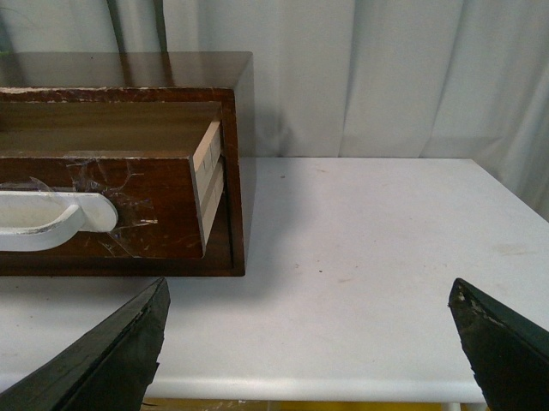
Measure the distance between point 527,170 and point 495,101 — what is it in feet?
0.517

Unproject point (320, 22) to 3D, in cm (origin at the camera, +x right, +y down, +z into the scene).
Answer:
(7.1, -29.1, 52.7)

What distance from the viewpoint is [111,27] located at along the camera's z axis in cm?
53.2

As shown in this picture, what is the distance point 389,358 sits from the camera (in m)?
0.305

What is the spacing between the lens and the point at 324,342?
0.318 meters

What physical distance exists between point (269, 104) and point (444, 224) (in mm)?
350

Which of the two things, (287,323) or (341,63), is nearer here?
(287,323)

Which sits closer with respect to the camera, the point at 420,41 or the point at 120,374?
the point at 120,374

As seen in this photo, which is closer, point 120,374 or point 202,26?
point 120,374

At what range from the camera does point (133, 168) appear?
7.97 inches

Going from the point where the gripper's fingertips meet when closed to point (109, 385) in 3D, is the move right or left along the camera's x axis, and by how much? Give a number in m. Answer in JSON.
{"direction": "left", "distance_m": 0.043}

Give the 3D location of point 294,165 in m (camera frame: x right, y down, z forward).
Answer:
(0.037, -0.083, 0.646)

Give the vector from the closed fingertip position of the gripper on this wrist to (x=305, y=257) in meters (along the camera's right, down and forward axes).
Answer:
(0.031, 0.037, 0.324)

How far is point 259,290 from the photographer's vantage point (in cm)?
37.5

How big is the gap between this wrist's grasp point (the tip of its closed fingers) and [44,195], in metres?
0.188

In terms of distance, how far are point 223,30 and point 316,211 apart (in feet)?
1.063

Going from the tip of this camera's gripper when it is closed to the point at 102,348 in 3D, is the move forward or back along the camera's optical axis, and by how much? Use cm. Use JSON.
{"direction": "back", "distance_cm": 3.0}

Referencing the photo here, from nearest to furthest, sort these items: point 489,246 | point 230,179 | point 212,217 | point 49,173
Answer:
point 49,173 → point 212,217 → point 230,179 → point 489,246

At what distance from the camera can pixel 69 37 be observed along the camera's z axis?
0.540 meters

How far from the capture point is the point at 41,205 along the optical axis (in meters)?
0.212

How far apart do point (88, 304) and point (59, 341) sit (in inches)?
1.78

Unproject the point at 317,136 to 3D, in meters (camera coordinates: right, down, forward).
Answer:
(0.081, -0.138, 0.643)

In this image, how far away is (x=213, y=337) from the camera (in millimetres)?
323

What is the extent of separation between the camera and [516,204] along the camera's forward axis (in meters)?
0.537

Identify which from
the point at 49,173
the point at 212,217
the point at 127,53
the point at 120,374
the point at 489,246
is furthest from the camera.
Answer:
the point at 127,53

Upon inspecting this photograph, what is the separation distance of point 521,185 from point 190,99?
0.670 meters

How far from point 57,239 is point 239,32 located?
46.4cm
